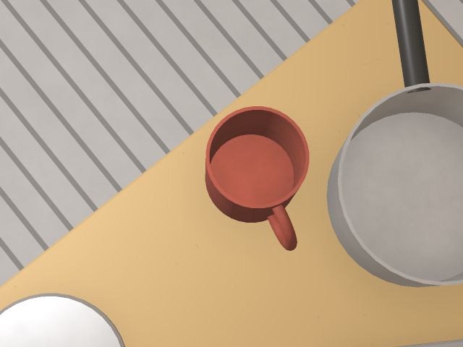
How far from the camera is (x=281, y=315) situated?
905 millimetres

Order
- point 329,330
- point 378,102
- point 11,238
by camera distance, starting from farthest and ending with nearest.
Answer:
1. point 11,238
2. point 329,330
3. point 378,102

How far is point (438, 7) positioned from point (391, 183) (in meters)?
0.756

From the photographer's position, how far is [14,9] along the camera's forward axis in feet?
5.190

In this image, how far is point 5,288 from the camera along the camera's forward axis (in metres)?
0.901

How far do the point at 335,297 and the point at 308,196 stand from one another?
0.095 m

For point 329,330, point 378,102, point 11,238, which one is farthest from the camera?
point 11,238

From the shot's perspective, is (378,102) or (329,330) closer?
(378,102)

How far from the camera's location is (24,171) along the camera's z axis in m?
1.542

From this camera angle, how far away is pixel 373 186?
0.922 metres

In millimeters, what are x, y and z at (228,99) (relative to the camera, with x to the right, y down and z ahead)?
(-4, -116, 1570)

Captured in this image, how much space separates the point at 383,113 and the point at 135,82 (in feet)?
2.397

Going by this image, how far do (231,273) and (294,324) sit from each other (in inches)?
2.88

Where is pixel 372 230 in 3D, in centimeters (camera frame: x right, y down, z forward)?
(12.8, 5.2, 91.5)

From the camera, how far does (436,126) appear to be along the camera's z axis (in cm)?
93.2

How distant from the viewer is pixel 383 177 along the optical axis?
3.029 feet

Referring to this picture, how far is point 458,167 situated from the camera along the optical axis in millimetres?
927

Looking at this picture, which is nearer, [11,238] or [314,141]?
[314,141]

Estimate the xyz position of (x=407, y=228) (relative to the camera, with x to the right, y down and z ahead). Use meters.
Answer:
(0.161, 0.050, 0.917)

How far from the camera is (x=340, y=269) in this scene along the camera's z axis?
913mm

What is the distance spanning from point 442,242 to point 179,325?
251 millimetres

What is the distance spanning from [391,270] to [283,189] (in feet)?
0.475

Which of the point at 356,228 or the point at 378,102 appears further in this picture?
the point at 356,228
